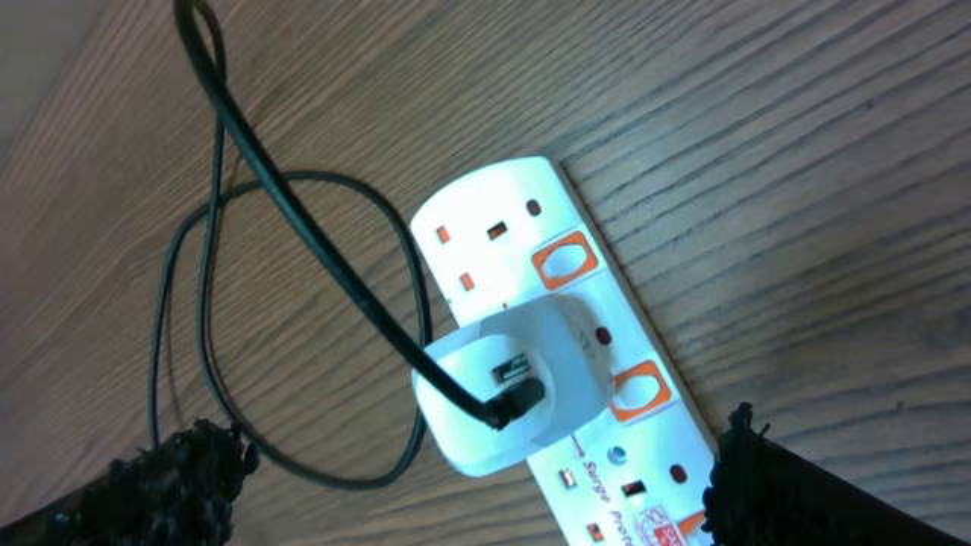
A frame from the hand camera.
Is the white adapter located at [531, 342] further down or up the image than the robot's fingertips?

Up

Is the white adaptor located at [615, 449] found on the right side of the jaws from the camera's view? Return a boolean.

True

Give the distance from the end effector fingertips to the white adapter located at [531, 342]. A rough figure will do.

6 cm

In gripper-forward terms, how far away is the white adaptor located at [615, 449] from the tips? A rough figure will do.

7 cm

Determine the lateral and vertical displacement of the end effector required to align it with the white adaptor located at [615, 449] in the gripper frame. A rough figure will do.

Right: 5 cm, then down: 7 cm

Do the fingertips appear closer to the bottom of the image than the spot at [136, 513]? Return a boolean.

False

